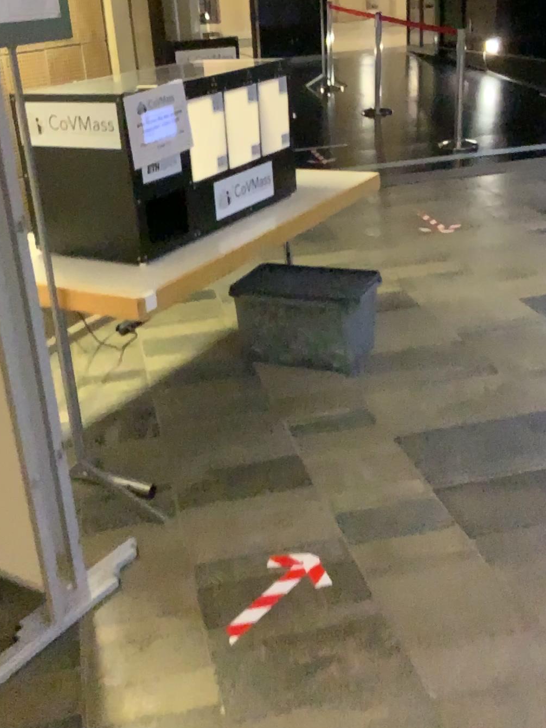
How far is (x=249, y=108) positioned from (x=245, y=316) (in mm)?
925

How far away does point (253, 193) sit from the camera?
10.6 feet

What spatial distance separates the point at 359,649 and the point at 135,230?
141 centimetres

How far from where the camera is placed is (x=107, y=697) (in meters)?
2.05

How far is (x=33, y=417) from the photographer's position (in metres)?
2.15

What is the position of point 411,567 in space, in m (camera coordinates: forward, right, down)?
(2.42, 0.38, 0.56)

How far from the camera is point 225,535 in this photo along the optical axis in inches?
103

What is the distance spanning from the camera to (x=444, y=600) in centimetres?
229

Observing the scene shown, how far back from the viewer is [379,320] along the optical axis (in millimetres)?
4084

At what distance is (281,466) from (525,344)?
1.37 meters

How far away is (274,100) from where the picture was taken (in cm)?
328

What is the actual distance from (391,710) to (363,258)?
10.8 feet

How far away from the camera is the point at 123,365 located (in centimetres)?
382

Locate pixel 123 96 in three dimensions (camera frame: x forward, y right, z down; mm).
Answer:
(2600, -455, -813)

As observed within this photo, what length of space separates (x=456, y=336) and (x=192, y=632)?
2.07 m

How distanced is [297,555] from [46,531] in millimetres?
716

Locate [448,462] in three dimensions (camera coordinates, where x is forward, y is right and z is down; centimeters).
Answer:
(291, 58, 33)

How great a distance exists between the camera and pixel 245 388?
3522mm
